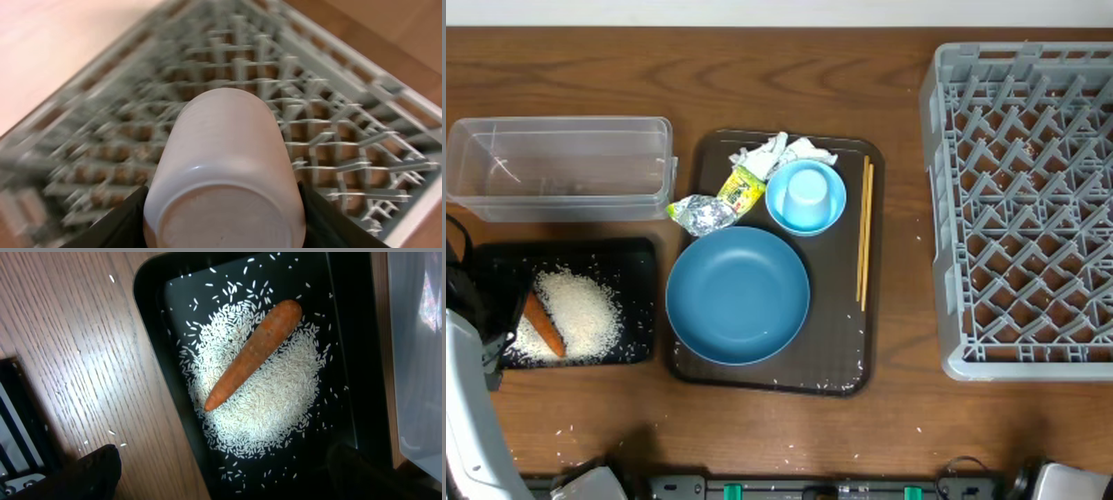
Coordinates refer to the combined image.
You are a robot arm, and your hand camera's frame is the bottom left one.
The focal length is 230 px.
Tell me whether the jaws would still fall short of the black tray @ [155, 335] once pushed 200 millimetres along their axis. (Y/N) N
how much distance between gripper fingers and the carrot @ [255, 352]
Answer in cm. 12.1 centimetres
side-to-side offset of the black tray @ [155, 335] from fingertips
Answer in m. left 0.056 metres
